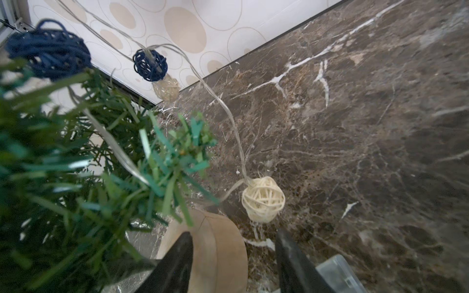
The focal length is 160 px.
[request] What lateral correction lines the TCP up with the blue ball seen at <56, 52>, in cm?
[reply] left 8.9
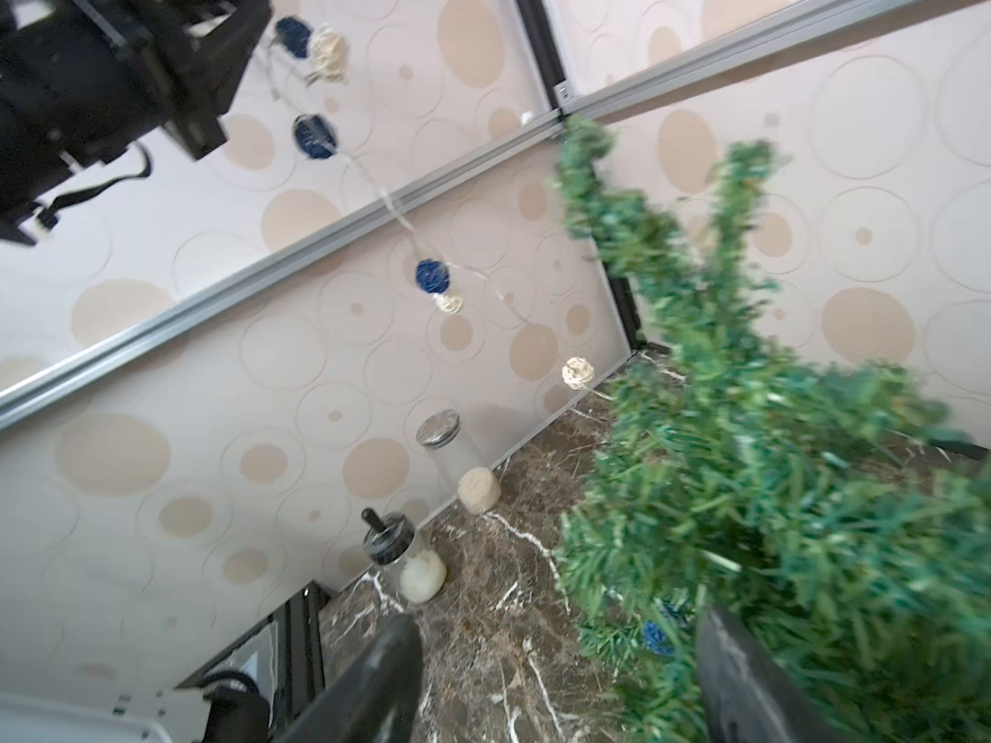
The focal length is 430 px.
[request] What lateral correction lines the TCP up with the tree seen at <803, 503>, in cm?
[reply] right 7.3
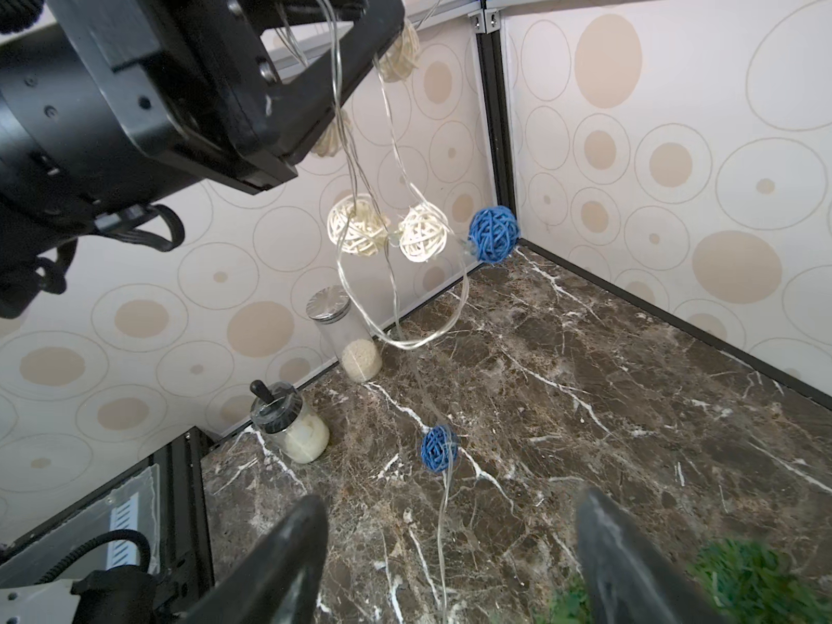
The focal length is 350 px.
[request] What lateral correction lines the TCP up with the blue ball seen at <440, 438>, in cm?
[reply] left 1.7
